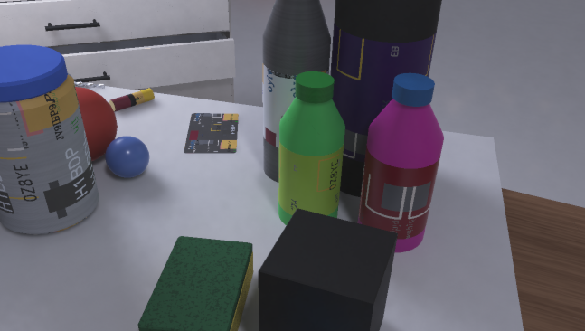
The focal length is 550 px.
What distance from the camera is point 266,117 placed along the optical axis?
51.6 centimetres

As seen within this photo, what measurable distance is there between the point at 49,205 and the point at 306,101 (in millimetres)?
222

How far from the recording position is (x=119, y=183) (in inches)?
21.11

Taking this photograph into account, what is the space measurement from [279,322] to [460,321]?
14.5 centimetres

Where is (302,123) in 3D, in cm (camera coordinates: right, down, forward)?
(0.8, -3.3, 43.1)

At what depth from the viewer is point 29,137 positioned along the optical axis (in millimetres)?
418

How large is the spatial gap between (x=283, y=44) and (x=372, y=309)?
245 millimetres

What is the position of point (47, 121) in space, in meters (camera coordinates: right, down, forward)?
(-0.180, -0.032, 0.421)

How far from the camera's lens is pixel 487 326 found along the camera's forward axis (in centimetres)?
39.7

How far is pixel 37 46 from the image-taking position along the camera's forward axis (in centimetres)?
45.2

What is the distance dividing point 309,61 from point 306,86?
59mm

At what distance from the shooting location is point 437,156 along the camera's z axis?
42.0cm

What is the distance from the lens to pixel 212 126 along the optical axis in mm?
629

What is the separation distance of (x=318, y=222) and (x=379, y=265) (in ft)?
0.175

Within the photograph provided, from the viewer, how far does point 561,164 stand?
1925mm

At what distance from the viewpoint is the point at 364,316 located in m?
0.313

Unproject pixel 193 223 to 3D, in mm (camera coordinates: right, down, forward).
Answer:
(-87, 51, 488)
